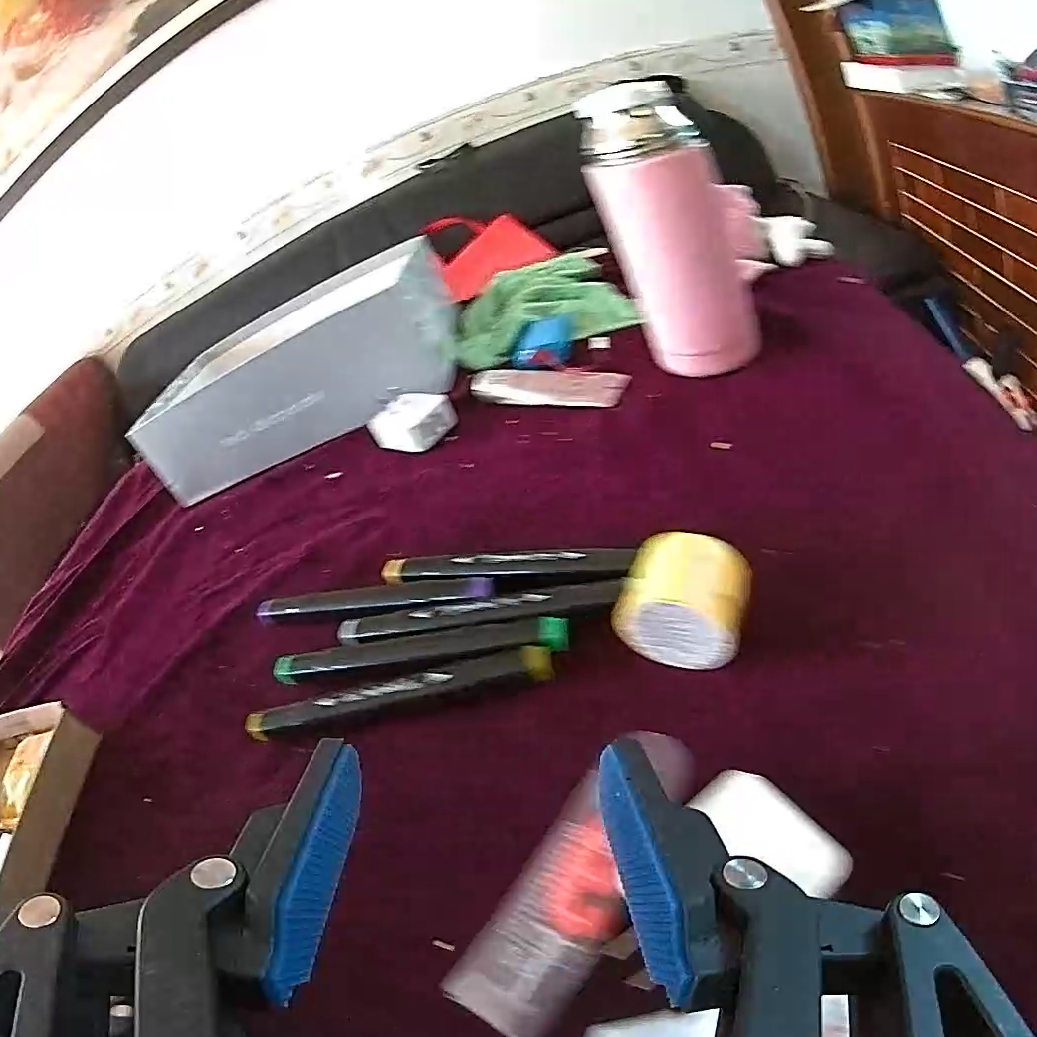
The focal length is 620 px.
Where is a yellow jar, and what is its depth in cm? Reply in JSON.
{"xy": [687, 600], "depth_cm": 19.1}
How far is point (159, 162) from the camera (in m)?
1.223
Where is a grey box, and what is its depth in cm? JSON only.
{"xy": [298, 386], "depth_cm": 44.2}
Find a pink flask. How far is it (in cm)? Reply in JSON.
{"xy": [671, 248], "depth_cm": 27.9}
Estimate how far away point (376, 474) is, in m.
0.417
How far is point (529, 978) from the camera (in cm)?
15.8
